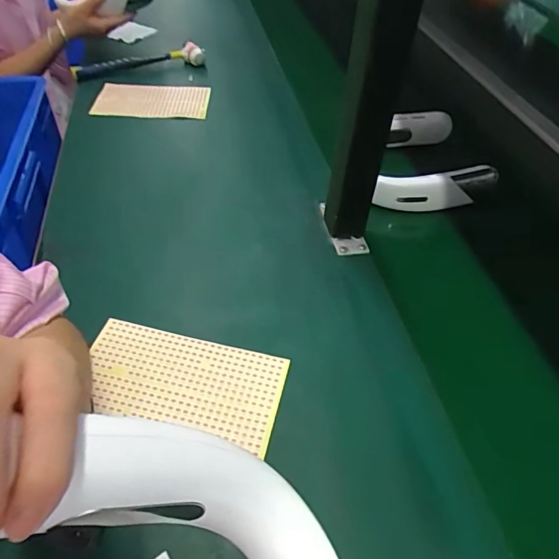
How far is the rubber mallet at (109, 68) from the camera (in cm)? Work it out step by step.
Edges: (70, 69), (205, 52)
True size ~ 25.3 cm
Size in the image = sqrt((205 - 70)**2 + (69 - 52)**2) = 136 px
Focal length ~ 450 px
Distance = focal length * true size / size in the image = 450 * 25.3 / 136 = 83.7 cm
